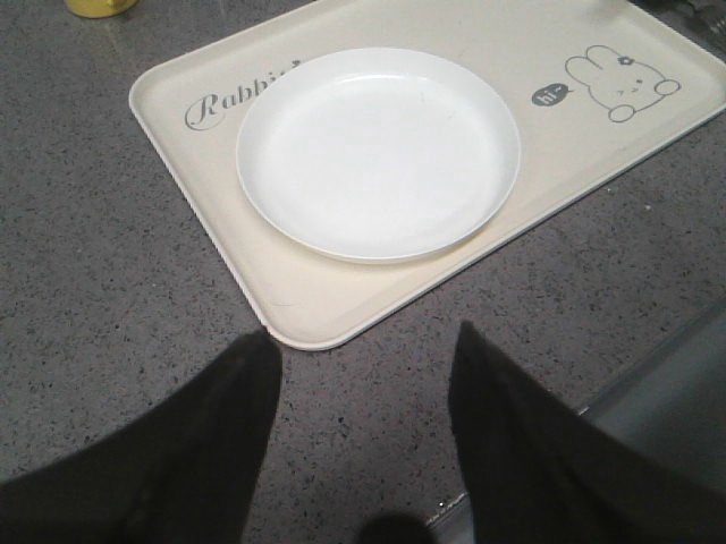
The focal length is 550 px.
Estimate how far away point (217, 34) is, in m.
0.456
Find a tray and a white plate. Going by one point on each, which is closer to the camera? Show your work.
Tray: pixel (565, 61), depth: about 41.8 cm
White plate: pixel (379, 152), depth: about 37.7 cm
Compare the depths: 37.7 < 41.8
Closer to the camera: white plate
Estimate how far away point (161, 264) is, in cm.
33.7
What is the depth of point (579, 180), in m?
0.357
